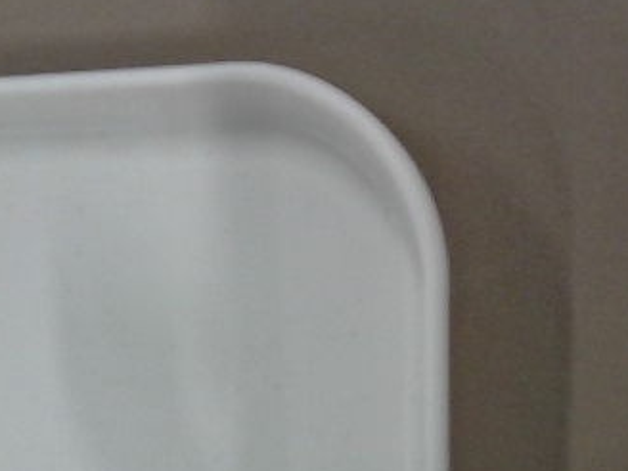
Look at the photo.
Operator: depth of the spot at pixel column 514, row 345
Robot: 14.4 cm or so.
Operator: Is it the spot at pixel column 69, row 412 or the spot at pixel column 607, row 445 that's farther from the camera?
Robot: My answer is the spot at pixel column 69, row 412.
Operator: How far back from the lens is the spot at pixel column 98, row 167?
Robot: The spot at pixel column 98, row 167 sits about 16.9 cm away.
